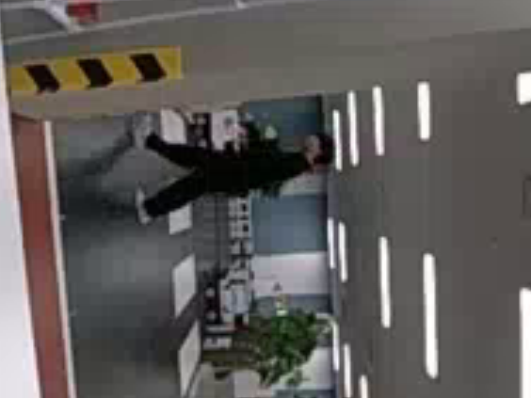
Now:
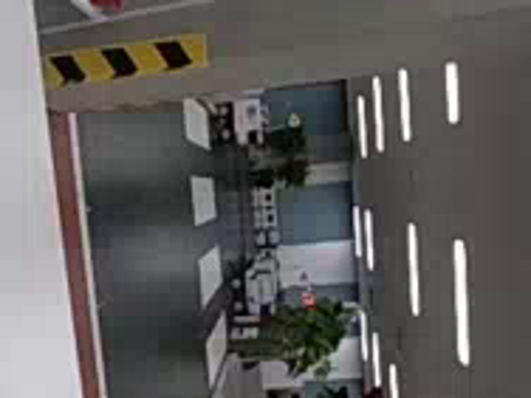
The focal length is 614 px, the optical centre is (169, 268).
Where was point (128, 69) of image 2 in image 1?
[103, 79]
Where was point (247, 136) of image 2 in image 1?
[223, 147]
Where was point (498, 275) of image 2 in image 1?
[466, 289]
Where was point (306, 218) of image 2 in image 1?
[281, 229]
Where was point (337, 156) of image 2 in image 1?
[312, 168]
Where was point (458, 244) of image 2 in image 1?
[428, 258]
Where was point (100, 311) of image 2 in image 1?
[71, 320]
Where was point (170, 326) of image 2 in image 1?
[143, 336]
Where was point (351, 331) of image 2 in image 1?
[323, 342]
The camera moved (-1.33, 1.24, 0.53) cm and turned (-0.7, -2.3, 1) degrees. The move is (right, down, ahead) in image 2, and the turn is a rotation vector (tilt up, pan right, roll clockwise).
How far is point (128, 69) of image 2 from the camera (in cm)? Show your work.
Same point in image 1: (103, 79)
Lens distortion: small
With the camera's turn undone = (103, 79) rotated by (0.7, 2.3, -1) degrees = (124, 72)
Shift in x = 124 - 128 = -4 px, too small to triangulate
Depth ≈ 213.2 cm
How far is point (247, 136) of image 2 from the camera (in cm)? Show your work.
Same point in image 1: (223, 147)
Lens distortion: small
With the camera's turn undone = (223, 147) rotated by (0.7, 2.3, -1) degrees = (246, 138)
Shift in y = 138 - 136 = 2 px, too small to triangulate
Depth ≈ 902.5 cm
